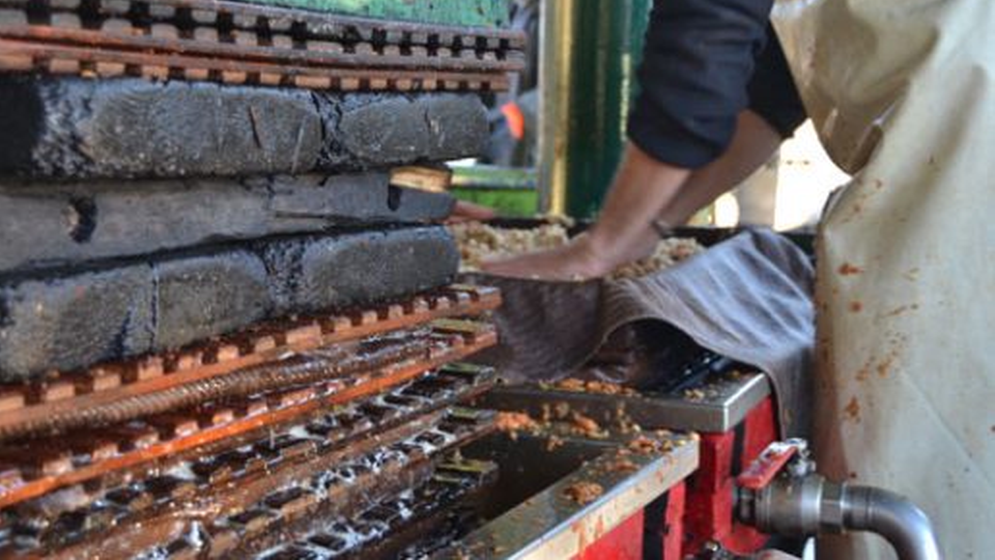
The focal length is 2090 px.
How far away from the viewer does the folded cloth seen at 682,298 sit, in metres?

2.78 m

